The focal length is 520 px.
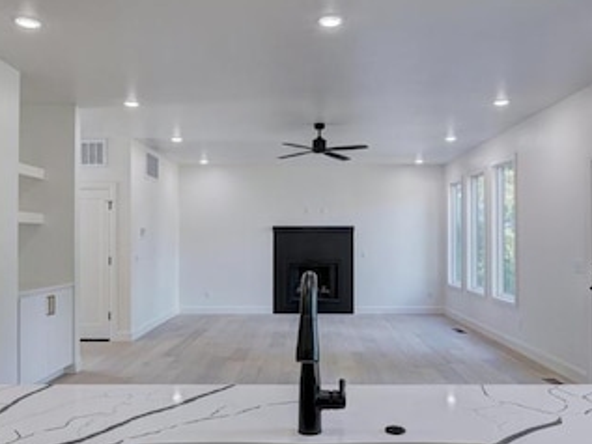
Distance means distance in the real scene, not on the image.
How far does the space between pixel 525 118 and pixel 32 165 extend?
16.7 ft

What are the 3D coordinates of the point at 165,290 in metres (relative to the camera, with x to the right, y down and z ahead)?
(-2.04, 1.08, 8.11)

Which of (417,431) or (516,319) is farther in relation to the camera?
(516,319)

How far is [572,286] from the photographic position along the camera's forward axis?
182 inches

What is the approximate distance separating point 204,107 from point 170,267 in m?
4.02

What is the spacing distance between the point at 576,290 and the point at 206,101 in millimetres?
3772

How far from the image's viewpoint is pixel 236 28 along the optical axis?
10.5ft

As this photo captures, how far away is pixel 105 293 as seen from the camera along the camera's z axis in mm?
6574

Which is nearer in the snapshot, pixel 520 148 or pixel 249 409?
pixel 249 409

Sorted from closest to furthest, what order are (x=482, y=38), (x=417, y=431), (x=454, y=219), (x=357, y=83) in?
(x=417, y=431) → (x=482, y=38) → (x=357, y=83) → (x=454, y=219)

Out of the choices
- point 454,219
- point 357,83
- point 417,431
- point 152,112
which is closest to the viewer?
point 417,431

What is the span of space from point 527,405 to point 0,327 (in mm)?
3611

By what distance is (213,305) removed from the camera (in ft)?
28.8

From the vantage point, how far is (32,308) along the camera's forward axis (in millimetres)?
4224

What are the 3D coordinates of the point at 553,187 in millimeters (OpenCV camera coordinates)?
(2511, -327, 5006)

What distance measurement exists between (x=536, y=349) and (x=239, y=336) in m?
3.61

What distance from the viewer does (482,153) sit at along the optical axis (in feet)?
23.1

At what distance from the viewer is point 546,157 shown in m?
5.16

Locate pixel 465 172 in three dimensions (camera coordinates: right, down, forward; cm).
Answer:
(255, -73, 774)

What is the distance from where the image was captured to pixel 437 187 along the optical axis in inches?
349

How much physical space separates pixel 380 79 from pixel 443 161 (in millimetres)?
4722

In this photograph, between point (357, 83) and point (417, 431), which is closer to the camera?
point (417, 431)

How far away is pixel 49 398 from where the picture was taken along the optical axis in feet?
4.27
